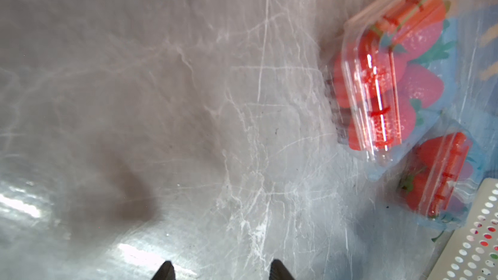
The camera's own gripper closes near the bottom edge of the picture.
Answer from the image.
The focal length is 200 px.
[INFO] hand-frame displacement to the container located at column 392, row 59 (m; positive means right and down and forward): 0.097, -0.083, 0.066
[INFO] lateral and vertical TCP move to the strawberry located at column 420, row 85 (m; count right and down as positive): 0.136, -0.067
